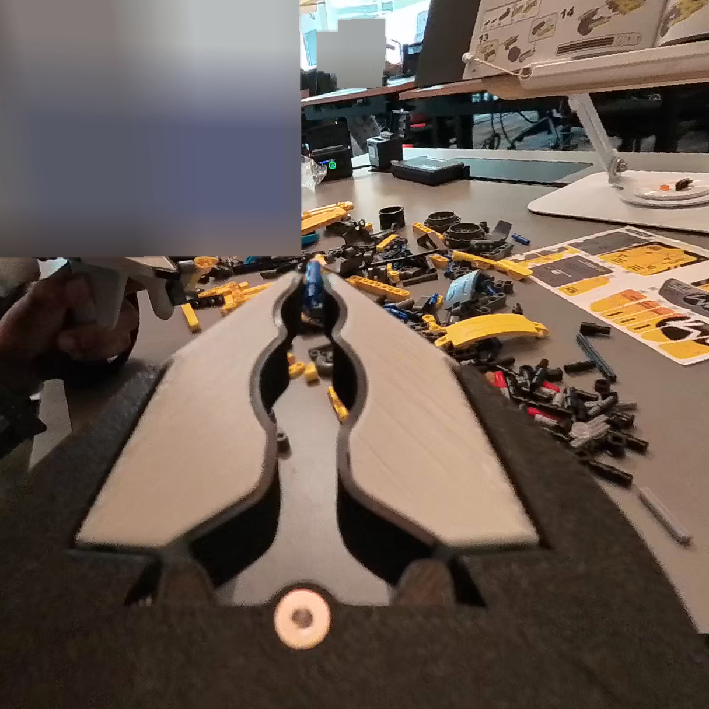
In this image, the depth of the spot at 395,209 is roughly 55.9 cm.
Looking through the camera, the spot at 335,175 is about 84.9 cm away.
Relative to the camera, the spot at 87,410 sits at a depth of 31.7 cm.
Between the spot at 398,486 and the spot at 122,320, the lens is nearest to the spot at 398,486.
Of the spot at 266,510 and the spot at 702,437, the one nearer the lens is the spot at 266,510.
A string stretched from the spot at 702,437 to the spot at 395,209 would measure 40.7 cm.
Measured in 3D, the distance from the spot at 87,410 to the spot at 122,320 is 6.7 cm.
